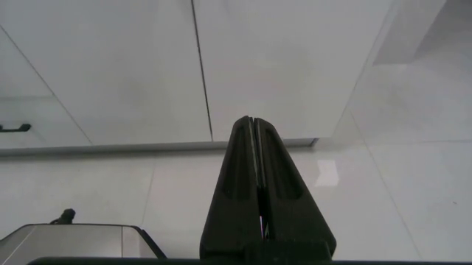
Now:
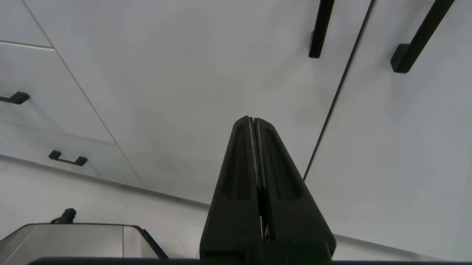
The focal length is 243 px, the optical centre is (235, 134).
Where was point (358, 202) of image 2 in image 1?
[258, 106]
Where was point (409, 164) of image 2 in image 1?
[271, 59]
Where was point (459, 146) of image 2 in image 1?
[289, 35]
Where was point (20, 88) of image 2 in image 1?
out of view
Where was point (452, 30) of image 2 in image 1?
out of view
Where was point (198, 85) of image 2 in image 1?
[110, 20]
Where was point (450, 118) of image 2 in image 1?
[272, 13]
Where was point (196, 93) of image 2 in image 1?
[110, 28]
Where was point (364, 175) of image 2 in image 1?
[249, 77]
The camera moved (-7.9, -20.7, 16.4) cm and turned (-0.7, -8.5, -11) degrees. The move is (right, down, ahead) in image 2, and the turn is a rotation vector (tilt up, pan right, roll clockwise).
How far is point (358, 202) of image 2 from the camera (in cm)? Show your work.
In image 1: (258, 106)
Lens distortion: small
Corrected for the turn = (258, 106) rotated by (0.7, 8.5, 11) degrees = (300, 111)
Parallax in y = 111 − 202 = -91 px
Pixels from centre = 111 − 134 = -23 px
Depth = (focal length × move down − pixels from centre × move ahead) / parallax = (243 × (-20.7) − (-23) × 16.4) / (-91) = (-5030.1 − (-377.2)) / (-91) = -4652.9 / (-91) = 51.1 cm
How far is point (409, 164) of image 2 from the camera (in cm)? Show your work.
In image 1: (271, 59)
Lens distortion: small
Corrected for the turn = (271, 59) rotated by (0.7, 8.5, 11) degrees = (324, 65)
Parallax in y = 65 − 164 = -99 px
Pixels from centre = 65 − 134 = -69 px
Depth = (focal length × move down − pixels from centre × move ahead) / parallax = (243 × (-20.7) − (-69) × 16.4) / (-99) = (-5030.1 − (-1131.6)) / (-99) = -3898.5 / (-99) = 39.4 cm
